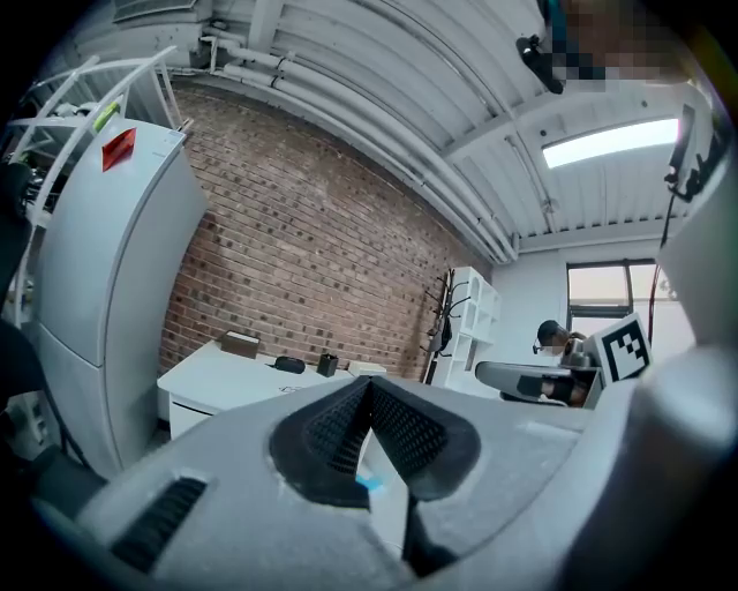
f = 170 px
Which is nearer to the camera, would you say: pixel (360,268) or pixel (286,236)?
Pixel (286,236).
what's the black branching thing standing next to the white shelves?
It looks like a coat rack.
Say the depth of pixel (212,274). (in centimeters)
82.0 centimetres.
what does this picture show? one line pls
A wide-angle gripper camera view of an indoor workspace with a brick wall, white furniture and a person off to the right.
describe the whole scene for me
A fisheye view of a room with a brick wall, a white corrugated ceiling with pipes, and a dark-tipped gripper in the foreground. A tall pale fridge-like cabinet stands on the left, with a white desk along the wall. On the right there's a coat rack, white shelving, a window and a person in a dark cap.
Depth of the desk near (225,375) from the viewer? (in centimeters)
55.1 centimetres.
